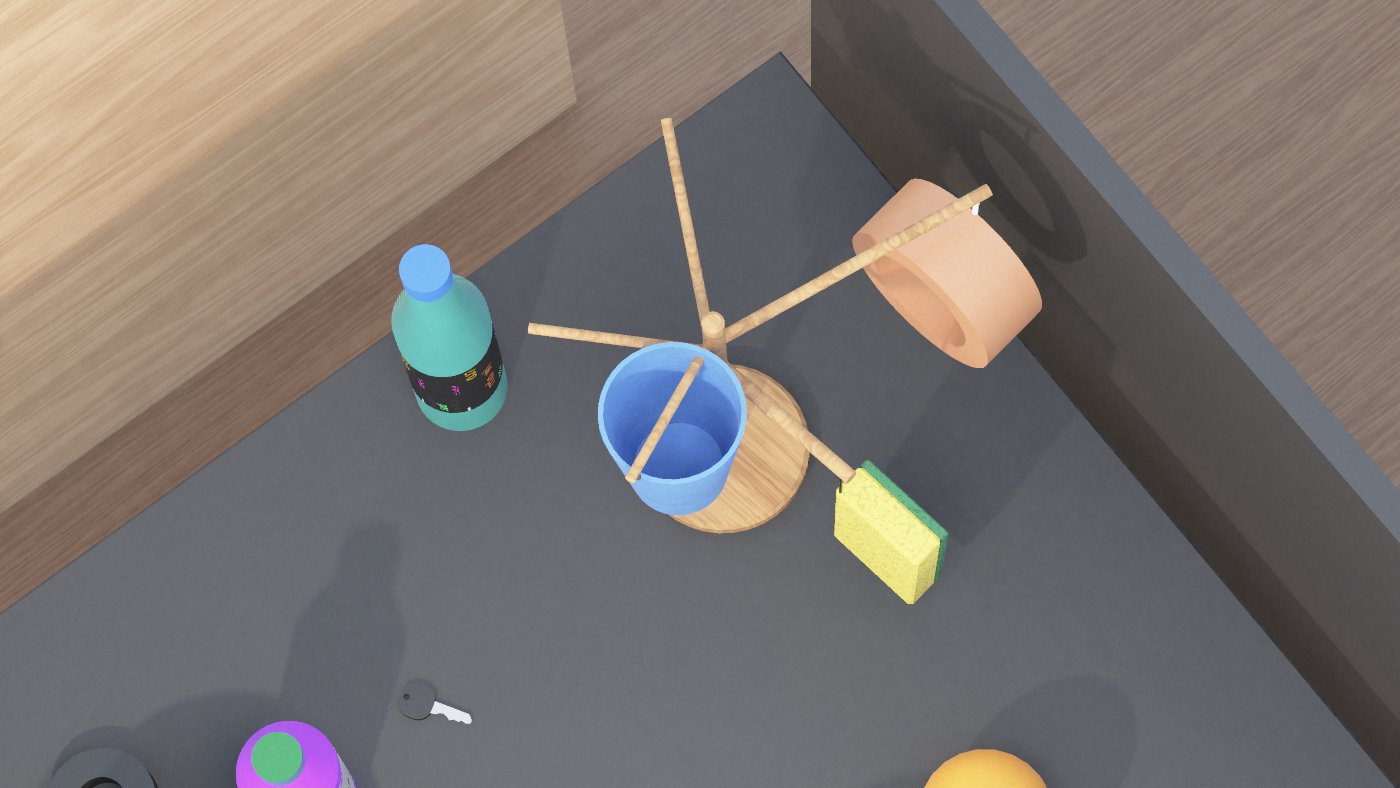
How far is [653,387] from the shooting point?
6.814 feet

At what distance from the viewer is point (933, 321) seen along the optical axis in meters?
2.18

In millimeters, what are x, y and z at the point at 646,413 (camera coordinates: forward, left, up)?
(2102, 32, -12)

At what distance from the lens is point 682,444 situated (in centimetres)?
212.6

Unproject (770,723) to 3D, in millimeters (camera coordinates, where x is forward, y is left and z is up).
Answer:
(2226, -44, -207)

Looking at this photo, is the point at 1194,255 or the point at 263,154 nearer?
the point at 1194,255

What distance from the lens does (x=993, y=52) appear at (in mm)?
2108

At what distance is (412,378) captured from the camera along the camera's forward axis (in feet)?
7.27

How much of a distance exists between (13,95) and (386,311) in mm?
693

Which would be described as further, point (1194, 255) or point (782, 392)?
point (782, 392)

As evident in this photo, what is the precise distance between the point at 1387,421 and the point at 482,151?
812 millimetres

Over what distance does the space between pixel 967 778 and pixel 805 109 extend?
1.570 feet

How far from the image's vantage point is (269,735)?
6.850 feet

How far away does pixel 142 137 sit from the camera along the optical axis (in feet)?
8.58

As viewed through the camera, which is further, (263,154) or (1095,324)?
(263,154)

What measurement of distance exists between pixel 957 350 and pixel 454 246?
39.72 inches

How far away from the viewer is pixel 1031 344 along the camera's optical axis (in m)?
2.43
